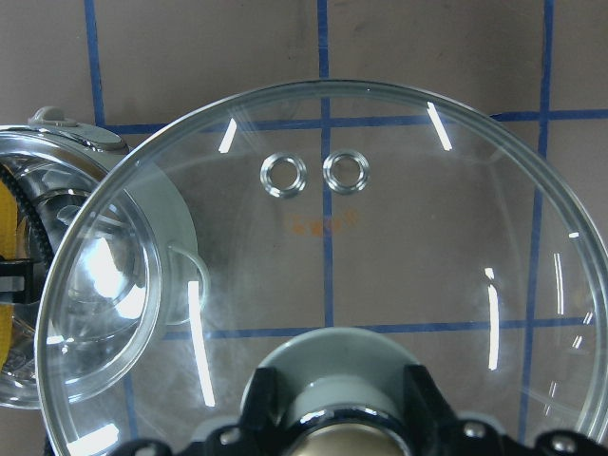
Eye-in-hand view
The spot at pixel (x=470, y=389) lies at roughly 44.7 centimetres from the camera.
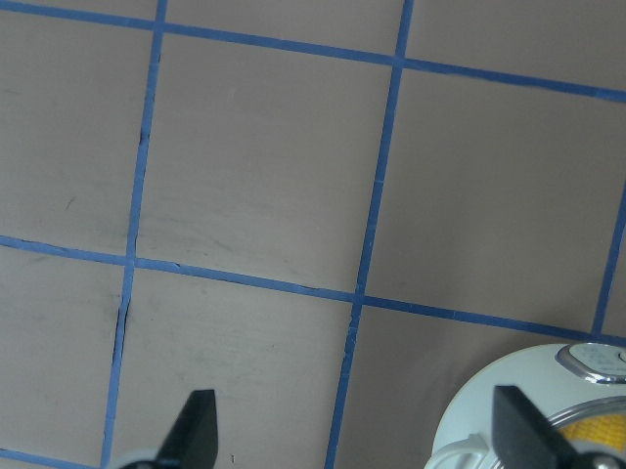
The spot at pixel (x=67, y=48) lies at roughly 45.2 centimetres from the camera.
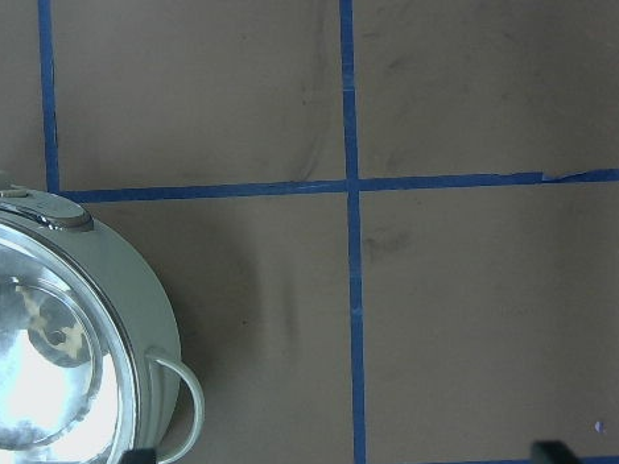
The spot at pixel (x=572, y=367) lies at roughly 50.2 centimetres from the camera.
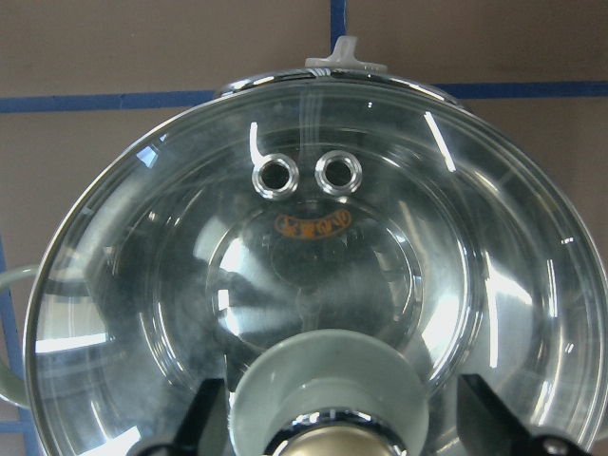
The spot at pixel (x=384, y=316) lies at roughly 27.3 centimetres from the camera.
